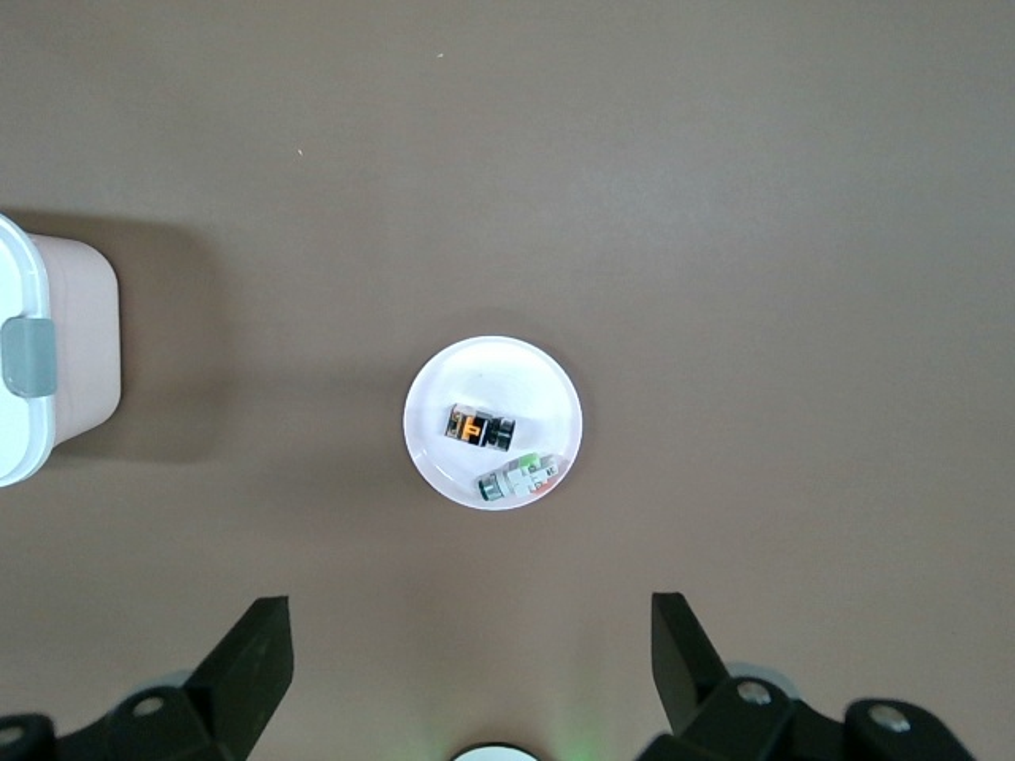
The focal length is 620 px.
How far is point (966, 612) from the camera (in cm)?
66.7
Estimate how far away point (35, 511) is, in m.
0.69
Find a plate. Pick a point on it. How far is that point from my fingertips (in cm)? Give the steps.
Where the fingertips would meet: pixel (470, 606), depth ≈ 16.4 cm
Plate: pixel (501, 376), depth ≈ 64.0 cm
Ahead = object depth − fingertip depth = 64.0 − 16.4 = 47.6 cm
Right of the fingertips ≈ 0.2 cm
Down from the fingertips ≈ -6.7 cm
Total distance = √(ahead² + right² + down²) = √(47.6² + 0.2² + (-6.7)²) = 48.1 cm
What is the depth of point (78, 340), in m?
0.56
